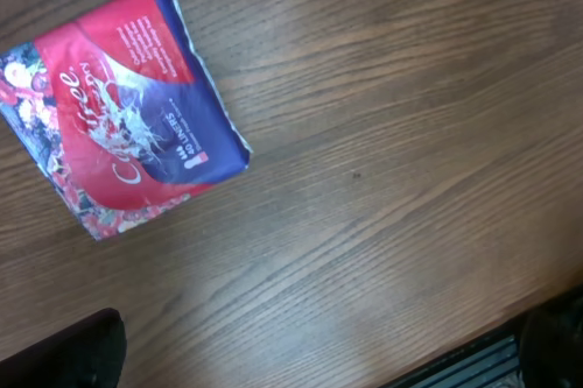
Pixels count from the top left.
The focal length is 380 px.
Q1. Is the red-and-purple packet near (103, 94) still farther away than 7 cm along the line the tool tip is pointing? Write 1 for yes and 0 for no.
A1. 1

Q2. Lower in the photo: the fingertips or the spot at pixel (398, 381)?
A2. the spot at pixel (398, 381)

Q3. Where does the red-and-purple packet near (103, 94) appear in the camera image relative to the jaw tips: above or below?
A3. above

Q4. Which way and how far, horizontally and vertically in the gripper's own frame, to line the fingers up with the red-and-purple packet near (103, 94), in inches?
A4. left 5; up 1

